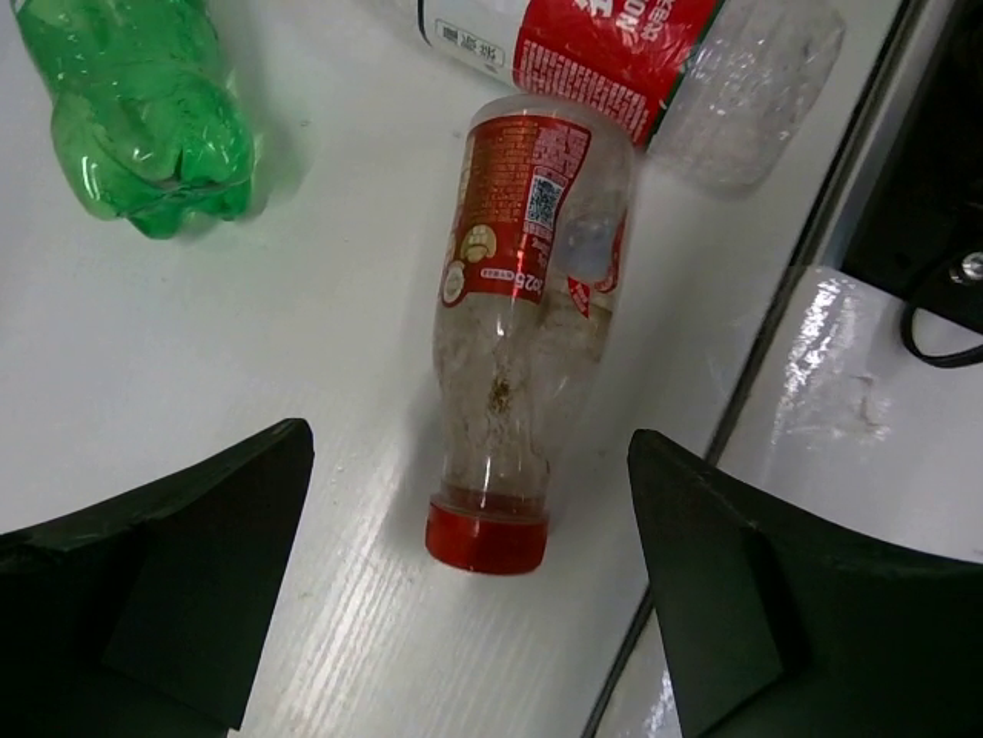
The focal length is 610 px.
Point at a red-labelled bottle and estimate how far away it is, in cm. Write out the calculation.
Position in the image: (533, 260)
Edges: (475, 571), (564, 101)
Size in the image = √((564 - 475)² + (571 - 101)²) = 478 px
Physical size ≈ 14.6 cm
Distance from the camera = focal length × physical size / size in the image = 610 × 14.6 / 478 = 18.6 cm
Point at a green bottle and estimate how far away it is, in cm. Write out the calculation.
Position in the image: (151, 137)
Edges: (51, 131), (225, 79)
Size in the image = √((225 - 51)² + (131 - 79)²) = 182 px
Physical size ≈ 5.8 cm
Distance from the camera = focal length × physical size / size in the image = 610 × 5.8 / 182 = 19.4 cm
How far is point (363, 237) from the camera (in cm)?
23.6
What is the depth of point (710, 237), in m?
0.229
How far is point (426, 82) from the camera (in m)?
0.243
